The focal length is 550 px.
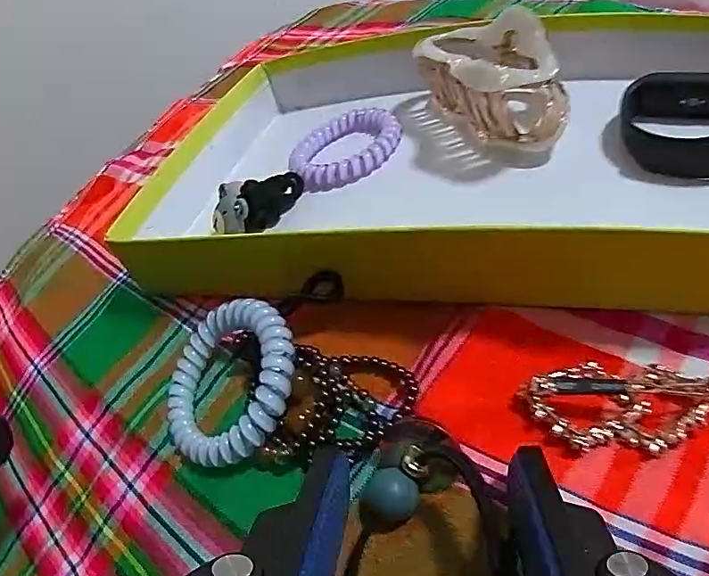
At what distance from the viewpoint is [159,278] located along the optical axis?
0.211 meters

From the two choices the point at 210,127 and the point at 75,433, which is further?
the point at 210,127

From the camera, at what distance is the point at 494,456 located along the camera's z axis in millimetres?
127

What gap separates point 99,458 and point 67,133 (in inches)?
31.84

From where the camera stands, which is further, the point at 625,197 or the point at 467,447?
the point at 625,197

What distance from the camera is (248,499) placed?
144mm

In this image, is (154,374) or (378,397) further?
(154,374)

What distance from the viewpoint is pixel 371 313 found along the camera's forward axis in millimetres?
175

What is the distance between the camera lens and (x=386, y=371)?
15.6 centimetres

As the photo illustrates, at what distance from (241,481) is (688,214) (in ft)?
0.536

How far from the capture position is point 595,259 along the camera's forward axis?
130 mm

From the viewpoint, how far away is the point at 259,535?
0.089 m

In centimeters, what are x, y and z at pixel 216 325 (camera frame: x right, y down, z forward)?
(-4.5, 1.2, 17.5)

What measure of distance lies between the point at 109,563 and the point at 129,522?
0.051 feet

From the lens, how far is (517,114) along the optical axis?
0.190 meters

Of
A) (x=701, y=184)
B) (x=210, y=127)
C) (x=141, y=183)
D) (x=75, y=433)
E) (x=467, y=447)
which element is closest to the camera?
(x=467, y=447)

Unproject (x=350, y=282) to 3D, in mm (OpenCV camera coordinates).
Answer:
(-1, -2, 170)

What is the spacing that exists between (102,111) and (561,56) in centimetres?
81.3

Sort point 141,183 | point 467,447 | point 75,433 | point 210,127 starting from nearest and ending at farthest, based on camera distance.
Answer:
point 467,447, point 75,433, point 210,127, point 141,183

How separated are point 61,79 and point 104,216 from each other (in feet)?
2.139

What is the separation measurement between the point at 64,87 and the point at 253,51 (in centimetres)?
54.0

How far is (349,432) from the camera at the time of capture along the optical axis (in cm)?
14.3

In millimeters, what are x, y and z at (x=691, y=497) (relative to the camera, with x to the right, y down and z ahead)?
(76, 47, 101)
